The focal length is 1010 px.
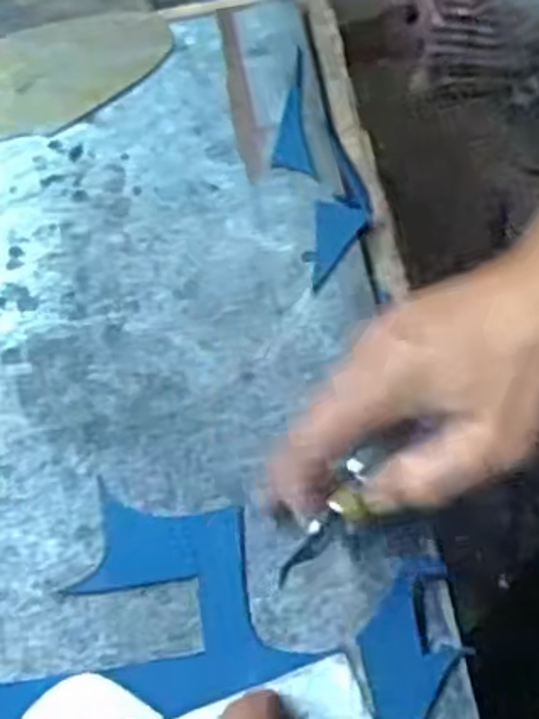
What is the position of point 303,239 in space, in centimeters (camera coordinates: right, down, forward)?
(1.8, -6.4, 53.2)

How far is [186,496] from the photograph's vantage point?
1.517ft

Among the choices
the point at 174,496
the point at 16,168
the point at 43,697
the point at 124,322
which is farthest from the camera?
the point at 16,168

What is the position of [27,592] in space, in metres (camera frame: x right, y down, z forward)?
(-0.104, 0.100, 0.444)

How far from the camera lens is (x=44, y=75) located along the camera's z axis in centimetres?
61.1

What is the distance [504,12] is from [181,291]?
1.436 m

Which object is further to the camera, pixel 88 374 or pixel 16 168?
pixel 16 168

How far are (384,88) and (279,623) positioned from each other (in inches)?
60.19

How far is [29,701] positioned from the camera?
1.370ft

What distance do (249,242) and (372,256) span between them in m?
0.066

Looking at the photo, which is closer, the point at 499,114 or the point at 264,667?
the point at 264,667

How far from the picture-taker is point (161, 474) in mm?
471

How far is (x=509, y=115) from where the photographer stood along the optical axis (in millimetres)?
1810

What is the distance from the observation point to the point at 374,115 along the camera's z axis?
182.5 cm

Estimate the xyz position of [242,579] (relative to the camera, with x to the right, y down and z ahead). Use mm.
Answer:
(-12, 94, 443)

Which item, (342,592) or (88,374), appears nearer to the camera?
(342,592)

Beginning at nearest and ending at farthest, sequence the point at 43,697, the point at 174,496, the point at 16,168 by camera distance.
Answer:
the point at 43,697 < the point at 174,496 < the point at 16,168

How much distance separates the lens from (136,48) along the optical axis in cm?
61.8

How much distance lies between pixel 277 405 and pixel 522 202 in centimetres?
143.8

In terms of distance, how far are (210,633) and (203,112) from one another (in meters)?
0.305

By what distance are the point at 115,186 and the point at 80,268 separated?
5.7 centimetres

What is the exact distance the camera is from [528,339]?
365mm

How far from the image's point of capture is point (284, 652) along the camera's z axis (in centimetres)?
42.2
